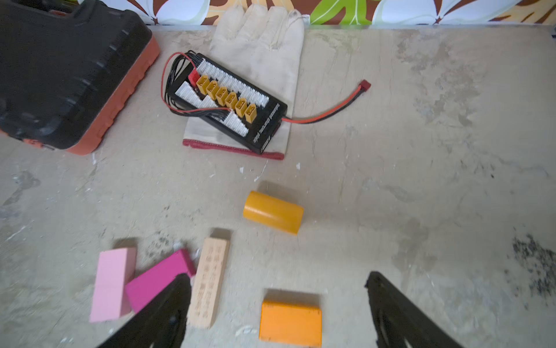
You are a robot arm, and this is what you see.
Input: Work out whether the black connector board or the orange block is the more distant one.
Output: the black connector board
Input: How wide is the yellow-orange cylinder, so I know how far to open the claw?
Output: 2.9 centimetres
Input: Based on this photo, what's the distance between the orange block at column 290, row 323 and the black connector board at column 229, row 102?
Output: 23.1 centimetres
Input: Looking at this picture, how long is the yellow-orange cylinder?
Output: 6.1 centimetres
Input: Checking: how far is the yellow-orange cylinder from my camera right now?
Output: 20.1 centimetres
